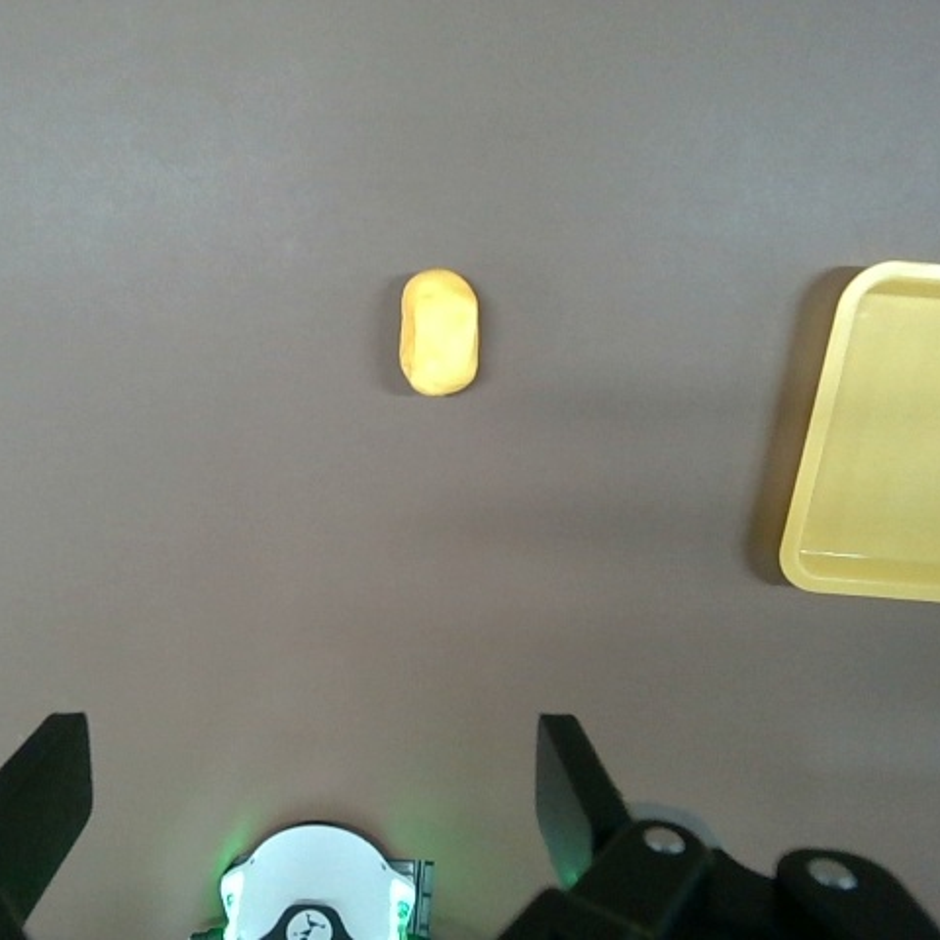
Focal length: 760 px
the potato width across - 6 centimetres
the tray at x=798, y=492 to the potato at x=439, y=329 dist - 32 centimetres
